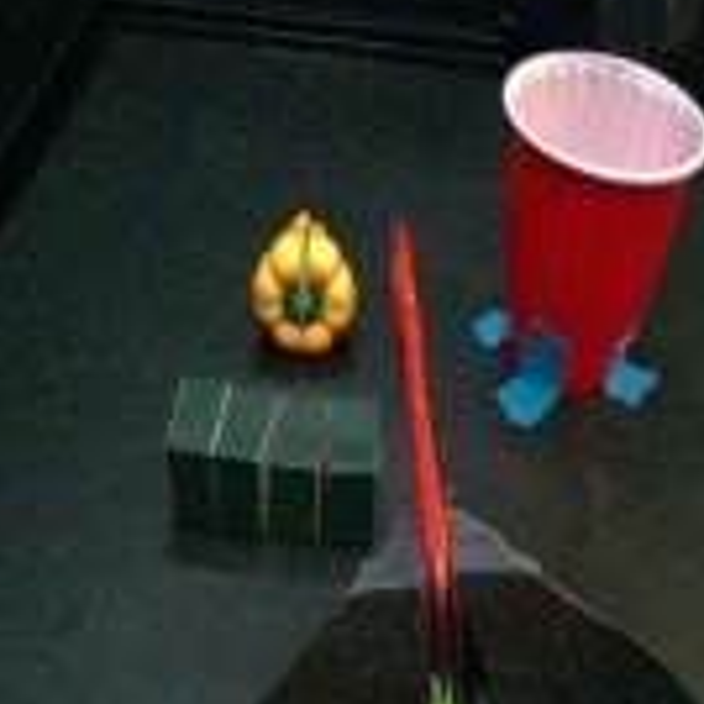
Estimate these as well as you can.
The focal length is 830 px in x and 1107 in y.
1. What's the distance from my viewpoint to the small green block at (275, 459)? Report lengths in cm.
The small green block at (275, 459) appears at a camera distance of 34.4 cm.
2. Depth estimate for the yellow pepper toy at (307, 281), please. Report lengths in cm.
The distance between the lens and the yellow pepper toy at (307, 281) is 41.9 cm.
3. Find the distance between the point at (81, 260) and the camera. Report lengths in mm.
Relative to the camera, the point at (81, 260) sits at a depth of 483 mm.
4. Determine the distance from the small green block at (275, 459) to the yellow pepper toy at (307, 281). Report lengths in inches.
The Euclidean distance from the small green block at (275, 459) to the yellow pepper toy at (307, 281) measures 3.8 in.
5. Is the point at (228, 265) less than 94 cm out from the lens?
Yes.
